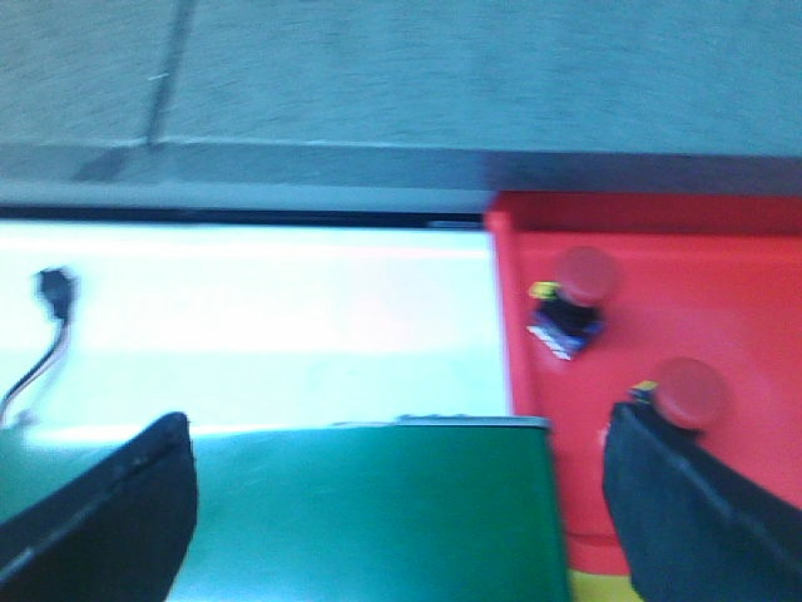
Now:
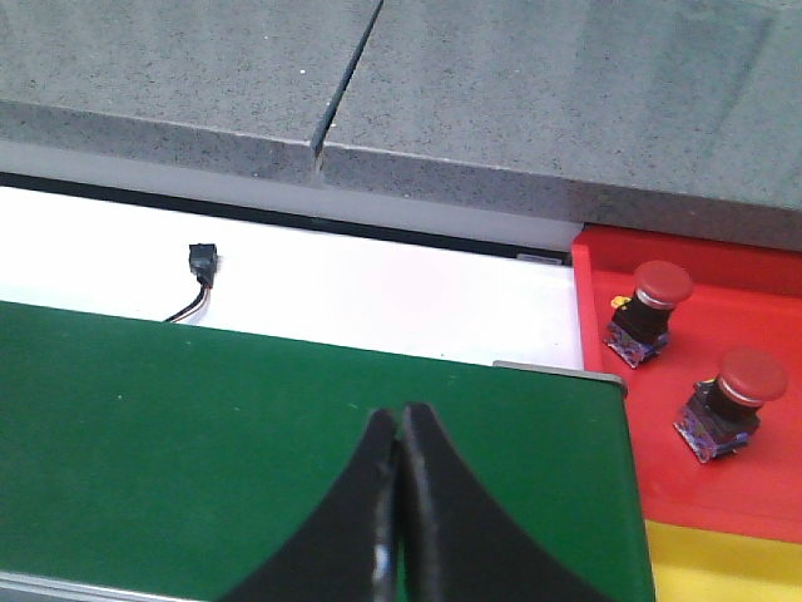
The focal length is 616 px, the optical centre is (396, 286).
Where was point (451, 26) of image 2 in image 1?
out of view
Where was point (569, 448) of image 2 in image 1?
[479, 526]
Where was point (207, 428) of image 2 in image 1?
hidden
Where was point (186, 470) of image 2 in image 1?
out of view
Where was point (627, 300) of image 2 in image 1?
[552, 288]
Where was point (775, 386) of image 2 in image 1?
[710, 408]
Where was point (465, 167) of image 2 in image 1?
[343, 149]
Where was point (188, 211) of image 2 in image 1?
[28, 220]
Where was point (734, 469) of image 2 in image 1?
hidden
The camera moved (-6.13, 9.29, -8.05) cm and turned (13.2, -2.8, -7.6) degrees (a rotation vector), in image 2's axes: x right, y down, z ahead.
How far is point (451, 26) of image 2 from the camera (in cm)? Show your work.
Match in image 1: out of view, so can't triangulate
Estimated depth ≈ 64.1 cm
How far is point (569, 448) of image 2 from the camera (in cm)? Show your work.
Match in image 1: (479, 526)
Lens distortion: small
Without the rotation = (479, 526) rotated by (-13.2, 2.8, 7.6) degrees = (476, 724)
Shift in y = 724 - 448 = 276 px
Pixels from centre = 724 - 286 = 438 px
Depth = (focal length × move down - pixels from centre × move ahead) / shift = (616 × 9.29 - 438 × (-8.05)) / 276 = (5722.64 - (-3525.9)) / 276 = 9248.54 / 276 = 33.5 cm
